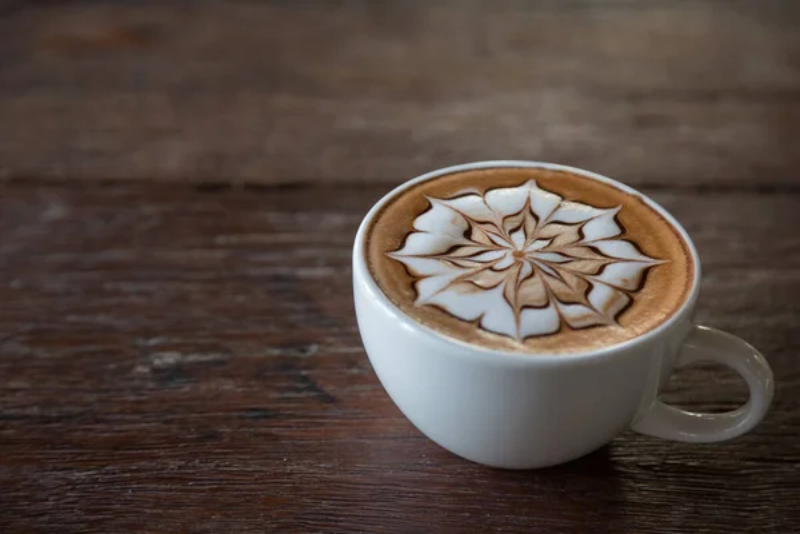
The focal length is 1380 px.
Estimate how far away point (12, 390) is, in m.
0.44
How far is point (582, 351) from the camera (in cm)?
36.7
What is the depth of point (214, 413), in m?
0.43
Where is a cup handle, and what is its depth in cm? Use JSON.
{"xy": [714, 422], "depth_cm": 40.6}
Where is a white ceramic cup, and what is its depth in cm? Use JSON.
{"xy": [542, 382], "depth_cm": 36.4}
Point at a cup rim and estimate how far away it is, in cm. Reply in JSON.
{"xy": [504, 353], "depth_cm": 36.3}
